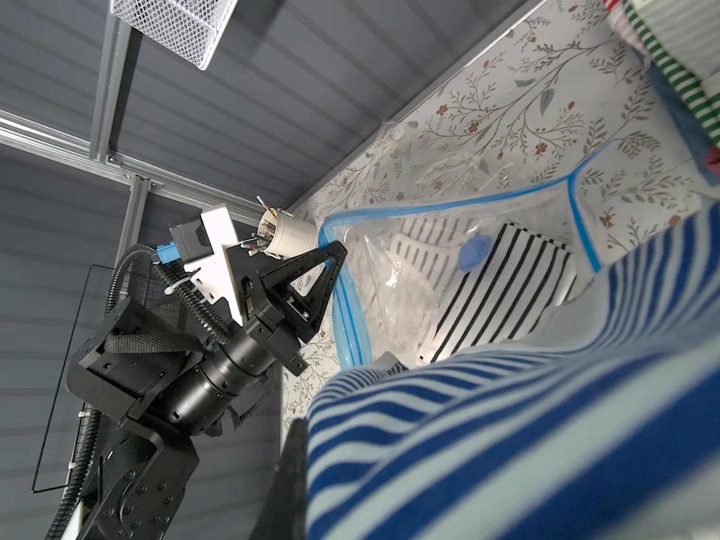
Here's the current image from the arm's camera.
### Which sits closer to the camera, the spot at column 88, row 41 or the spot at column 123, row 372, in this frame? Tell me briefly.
Looks like the spot at column 123, row 372.

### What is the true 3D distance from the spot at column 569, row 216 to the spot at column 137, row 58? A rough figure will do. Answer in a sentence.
That's roughly 657 mm.

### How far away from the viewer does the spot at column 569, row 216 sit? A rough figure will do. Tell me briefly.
Looks like 378 mm.

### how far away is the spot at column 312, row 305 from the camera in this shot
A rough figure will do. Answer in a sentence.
Its depth is about 271 mm.

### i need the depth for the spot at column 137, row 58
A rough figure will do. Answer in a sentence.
It's roughly 444 mm from the lens.

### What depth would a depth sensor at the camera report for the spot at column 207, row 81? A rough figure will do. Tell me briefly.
Approximately 498 mm.

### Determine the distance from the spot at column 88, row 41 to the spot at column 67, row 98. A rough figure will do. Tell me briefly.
Best guess: 139 mm.

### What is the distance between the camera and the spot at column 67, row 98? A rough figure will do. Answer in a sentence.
It's 477 mm away.

